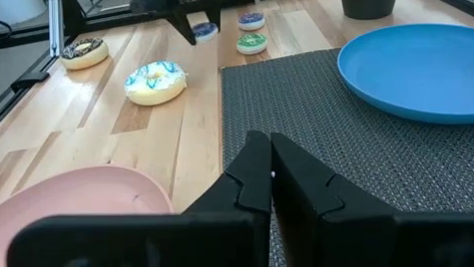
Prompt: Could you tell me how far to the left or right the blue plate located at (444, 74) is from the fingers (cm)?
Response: right by 23.2 centimeters

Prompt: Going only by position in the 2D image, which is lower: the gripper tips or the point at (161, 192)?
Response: the point at (161, 192)

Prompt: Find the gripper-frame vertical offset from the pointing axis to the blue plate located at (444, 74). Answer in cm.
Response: down by 6.1 centimeters

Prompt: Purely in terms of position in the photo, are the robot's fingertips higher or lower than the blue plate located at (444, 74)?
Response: lower

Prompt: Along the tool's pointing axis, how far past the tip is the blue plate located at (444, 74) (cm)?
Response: roughly 26.8 centimeters

